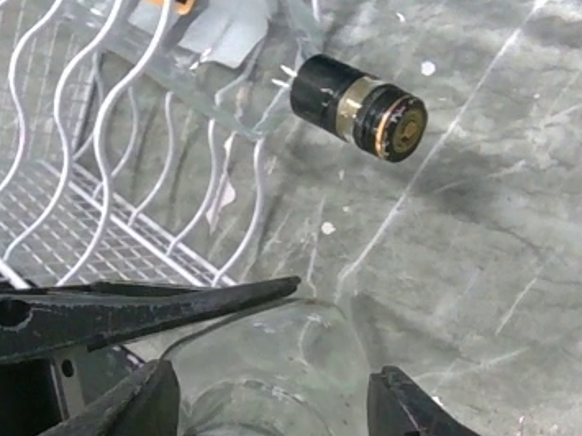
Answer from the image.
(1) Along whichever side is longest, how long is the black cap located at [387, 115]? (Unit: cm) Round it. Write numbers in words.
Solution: Six centimetres
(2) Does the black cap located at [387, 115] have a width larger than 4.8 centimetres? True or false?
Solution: False
